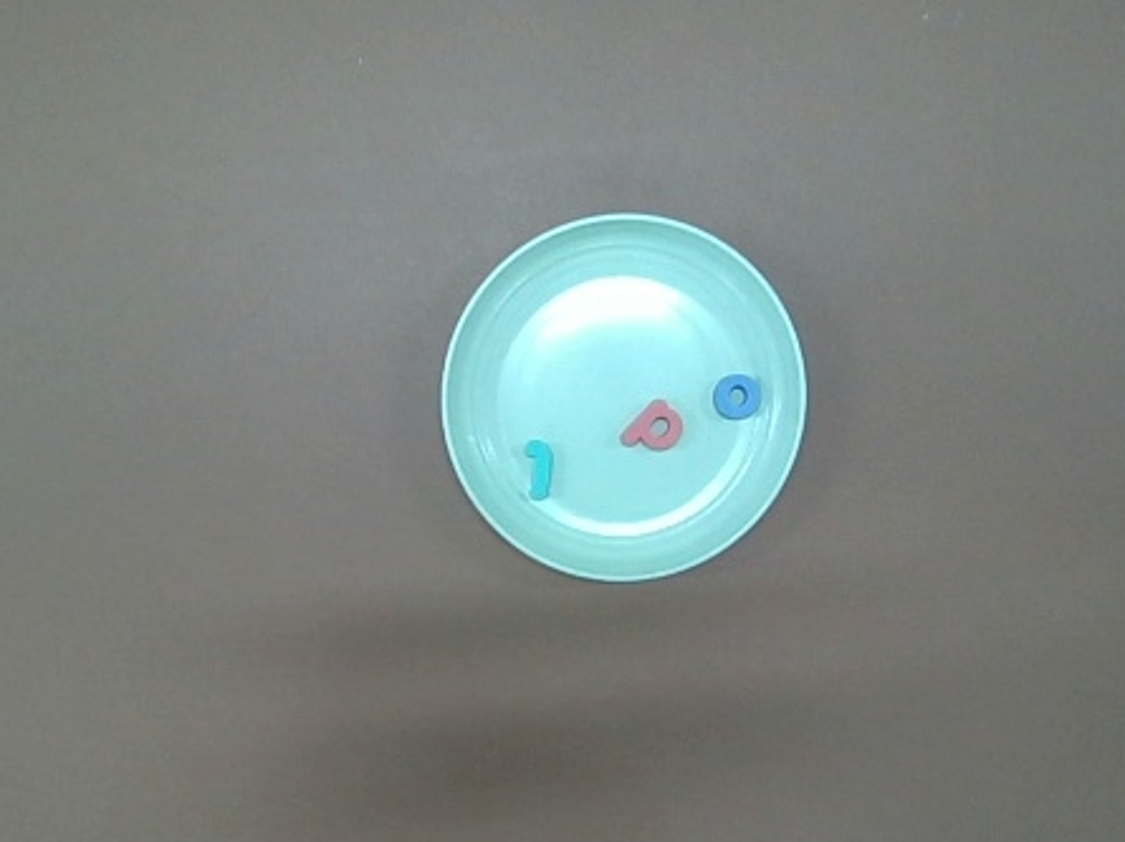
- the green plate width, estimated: 19.8 cm.
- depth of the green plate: 54.0 cm.
